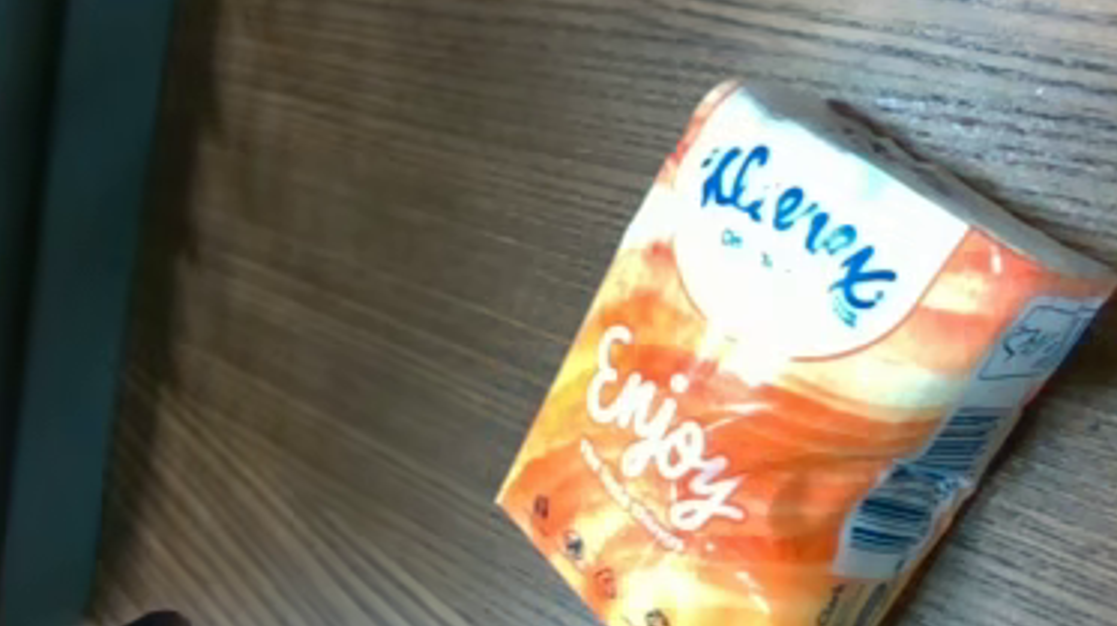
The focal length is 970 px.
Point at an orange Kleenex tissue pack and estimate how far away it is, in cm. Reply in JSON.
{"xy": [834, 324], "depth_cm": 10.8}
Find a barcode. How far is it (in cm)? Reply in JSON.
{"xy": [959, 444], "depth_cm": 11.4}
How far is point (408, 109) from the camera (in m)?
0.201
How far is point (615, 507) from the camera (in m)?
0.127
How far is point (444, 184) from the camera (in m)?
0.194
